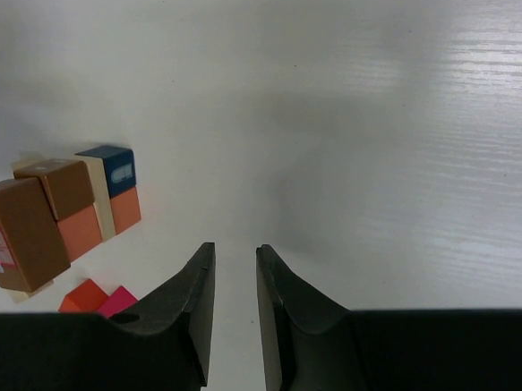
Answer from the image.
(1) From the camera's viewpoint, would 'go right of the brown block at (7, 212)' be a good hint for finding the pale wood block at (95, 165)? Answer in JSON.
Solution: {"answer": "yes"}
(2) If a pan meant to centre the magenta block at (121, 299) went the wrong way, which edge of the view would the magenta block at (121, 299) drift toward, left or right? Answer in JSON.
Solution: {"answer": "left"}
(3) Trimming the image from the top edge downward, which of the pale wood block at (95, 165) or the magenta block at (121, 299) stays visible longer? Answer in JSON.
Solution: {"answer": "the magenta block"}
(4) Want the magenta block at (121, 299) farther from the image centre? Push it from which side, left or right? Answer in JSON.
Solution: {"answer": "right"}
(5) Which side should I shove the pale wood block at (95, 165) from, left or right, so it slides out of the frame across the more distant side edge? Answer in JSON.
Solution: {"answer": "left"}
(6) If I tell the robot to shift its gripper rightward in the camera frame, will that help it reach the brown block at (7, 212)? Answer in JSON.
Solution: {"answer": "no"}
